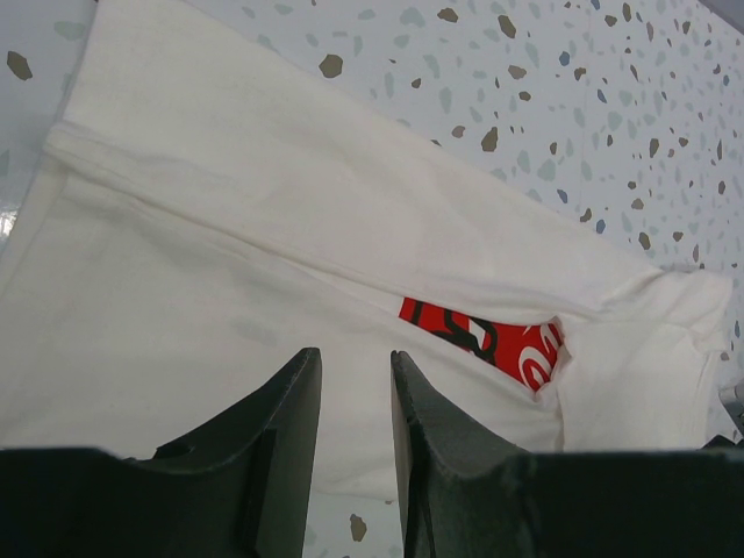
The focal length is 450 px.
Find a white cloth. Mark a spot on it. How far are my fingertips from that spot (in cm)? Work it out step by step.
Where the fingertips would meet: pixel (354, 357), depth ≈ 14.8 cm
White cloth: pixel (223, 220), depth ≈ 26.3 cm
Ahead = object depth - fingertip depth = 26.3 - 14.8 = 11.5 cm
Right of the fingertips ≈ -8.3 cm
Down from the fingertips ≈ -6.1 cm
Straight-line distance = √(ahead² + right² + down²) = √(11.5² + (-8.3)² + (-6.1)²) = 15.4 cm
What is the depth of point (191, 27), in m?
0.26
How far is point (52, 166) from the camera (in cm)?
22.4
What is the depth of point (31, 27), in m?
0.22
